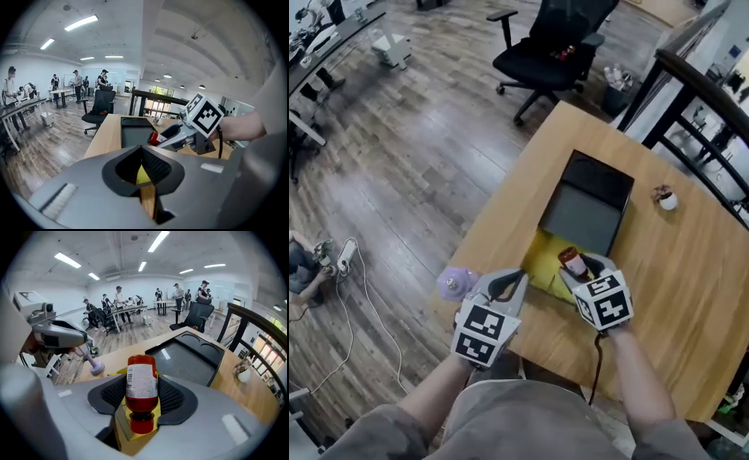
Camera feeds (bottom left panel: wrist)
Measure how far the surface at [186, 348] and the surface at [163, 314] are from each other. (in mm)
It's about 3878 millimeters.
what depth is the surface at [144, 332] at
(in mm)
Looks like 2226 millimeters.
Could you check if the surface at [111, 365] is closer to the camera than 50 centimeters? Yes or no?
yes
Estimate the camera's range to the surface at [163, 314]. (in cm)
About 360.2 centimeters.
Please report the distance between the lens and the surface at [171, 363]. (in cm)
It's 20.1 centimeters away.
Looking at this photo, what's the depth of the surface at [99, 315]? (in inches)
82.3 inches.
